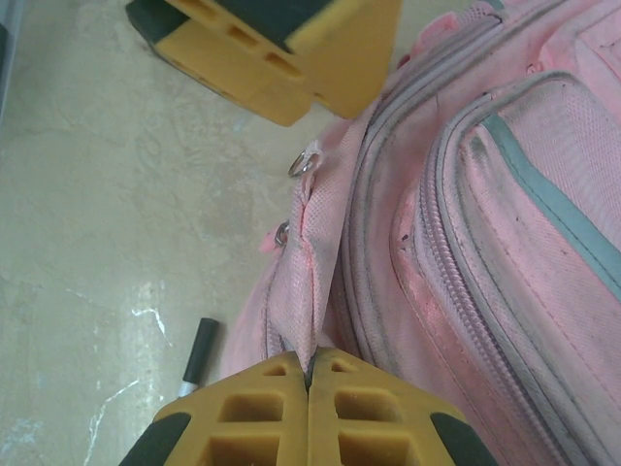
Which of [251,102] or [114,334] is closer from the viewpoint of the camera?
[251,102]

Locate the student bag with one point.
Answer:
[302, 281]

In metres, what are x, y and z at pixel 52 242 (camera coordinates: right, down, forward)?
(-0.198, 0.009, 0.294)

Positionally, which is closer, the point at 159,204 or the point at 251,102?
the point at 251,102

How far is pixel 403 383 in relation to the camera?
0.242 ft

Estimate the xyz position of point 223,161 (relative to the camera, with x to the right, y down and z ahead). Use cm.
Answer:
(-7.0, -5.7, 31.5)

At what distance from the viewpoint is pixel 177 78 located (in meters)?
0.356

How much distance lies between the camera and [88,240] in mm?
293

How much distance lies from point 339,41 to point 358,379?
0.238ft

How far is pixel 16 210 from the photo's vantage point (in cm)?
30.8

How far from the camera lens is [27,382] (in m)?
0.253

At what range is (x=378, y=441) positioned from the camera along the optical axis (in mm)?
59

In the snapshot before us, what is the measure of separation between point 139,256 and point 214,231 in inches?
2.33

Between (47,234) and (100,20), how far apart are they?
243mm

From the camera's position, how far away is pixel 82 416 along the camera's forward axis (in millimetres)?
243

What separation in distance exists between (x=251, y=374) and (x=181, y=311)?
0.206 meters

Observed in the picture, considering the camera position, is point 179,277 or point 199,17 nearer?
point 199,17

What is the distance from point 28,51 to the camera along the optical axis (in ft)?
1.254
